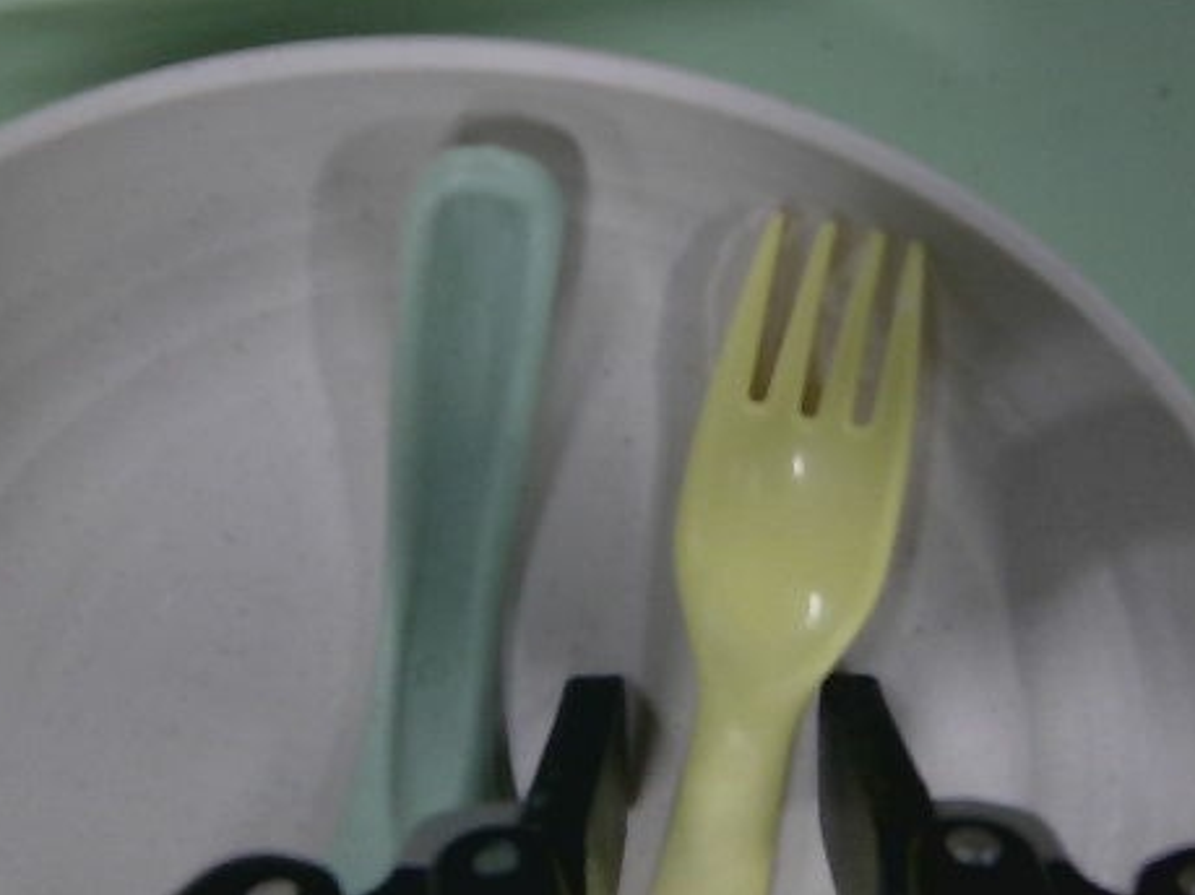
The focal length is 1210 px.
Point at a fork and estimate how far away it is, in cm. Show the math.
Pixel: (795, 480)
Opposite edges: (677, 570), (874, 608)
Span in the image = sqrt((874 - 677)^2 + (608 - 570)^2) = 201 px
True span: about 2.2 cm
Depth = focal length * true span / span in the image = 1210 * 2.2 / 201 = 13.2 cm
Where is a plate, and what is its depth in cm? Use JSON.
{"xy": [89, 357], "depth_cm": 13.6}
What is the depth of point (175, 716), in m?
0.148
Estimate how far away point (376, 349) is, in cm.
14.0
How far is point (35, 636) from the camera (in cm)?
14.5
